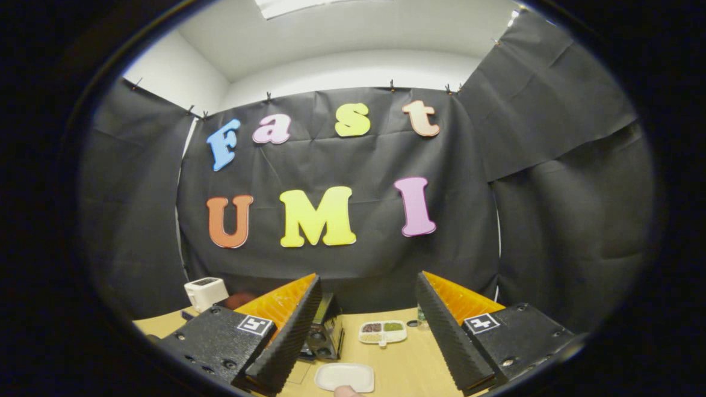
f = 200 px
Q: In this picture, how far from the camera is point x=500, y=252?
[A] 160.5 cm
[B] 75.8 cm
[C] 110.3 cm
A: B
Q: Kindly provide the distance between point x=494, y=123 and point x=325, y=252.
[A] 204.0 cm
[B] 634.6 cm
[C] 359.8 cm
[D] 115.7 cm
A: D
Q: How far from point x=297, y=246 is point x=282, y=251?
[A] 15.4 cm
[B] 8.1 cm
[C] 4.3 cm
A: B
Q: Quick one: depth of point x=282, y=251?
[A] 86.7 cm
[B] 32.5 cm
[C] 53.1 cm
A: A
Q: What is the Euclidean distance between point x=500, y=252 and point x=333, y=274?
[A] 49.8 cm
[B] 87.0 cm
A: B
